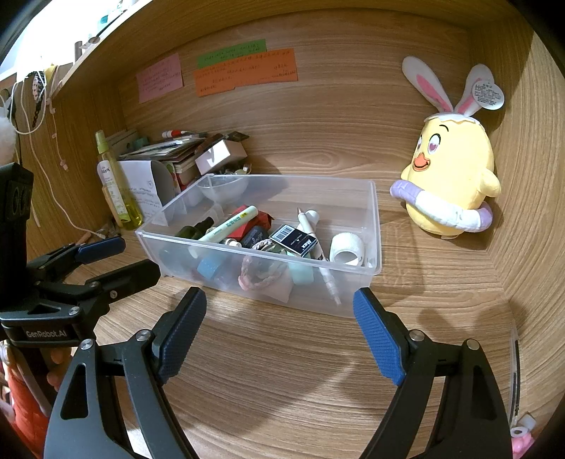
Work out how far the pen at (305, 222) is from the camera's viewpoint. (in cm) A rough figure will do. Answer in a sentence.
The z-distance from the camera to the pen at (305, 222) is 27 cm.
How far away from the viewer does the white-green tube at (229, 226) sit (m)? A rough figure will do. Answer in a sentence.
The white-green tube at (229, 226) is at a depth of 0.26 m.
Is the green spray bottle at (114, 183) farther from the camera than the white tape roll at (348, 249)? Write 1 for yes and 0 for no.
1
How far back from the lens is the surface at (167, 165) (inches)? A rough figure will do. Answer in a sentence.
Relative to the camera, the surface at (167, 165) sits at a depth of 14 in.
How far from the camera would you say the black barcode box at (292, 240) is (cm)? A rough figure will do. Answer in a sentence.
From the viewpoint of this photo, the black barcode box at (292, 240) is 24 cm away.
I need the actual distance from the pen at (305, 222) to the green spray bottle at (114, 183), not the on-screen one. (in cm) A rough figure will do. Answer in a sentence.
The distance separating the pen at (305, 222) and the green spray bottle at (114, 183) is roughly 36 cm.
